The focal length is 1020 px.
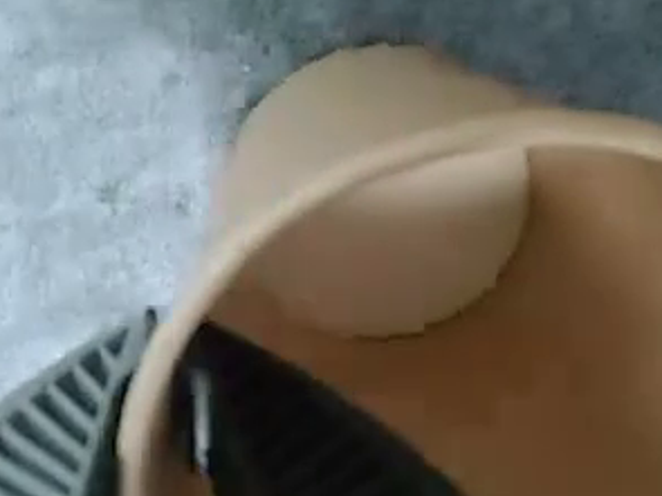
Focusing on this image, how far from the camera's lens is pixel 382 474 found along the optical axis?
3.79 inches

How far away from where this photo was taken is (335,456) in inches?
3.89

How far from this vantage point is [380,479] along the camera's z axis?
96 mm

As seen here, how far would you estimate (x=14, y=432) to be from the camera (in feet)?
0.324
